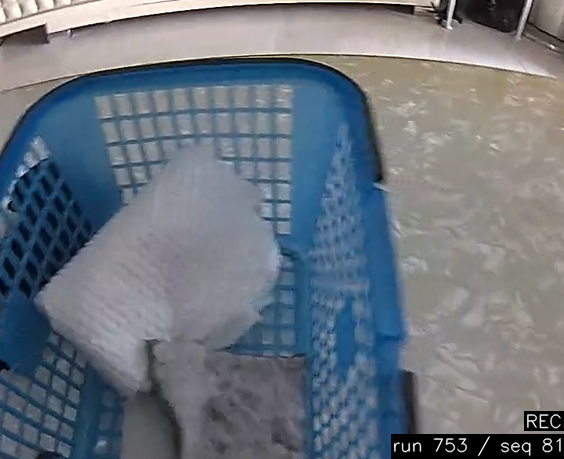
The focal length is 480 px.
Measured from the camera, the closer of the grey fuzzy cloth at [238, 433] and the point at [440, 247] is the grey fuzzy cloth at [238, 433].
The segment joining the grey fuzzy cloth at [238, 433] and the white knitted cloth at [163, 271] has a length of 9.6 cm.
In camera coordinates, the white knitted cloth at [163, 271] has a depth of 24.9 cm.
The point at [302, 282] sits 31.4 cm from the camera.
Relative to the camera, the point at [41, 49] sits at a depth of 150.4 cm.
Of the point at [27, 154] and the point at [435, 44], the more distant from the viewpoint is the point at [435, 44].
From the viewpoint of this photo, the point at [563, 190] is 39.8 cm away.
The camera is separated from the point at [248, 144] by 28.3 cm.
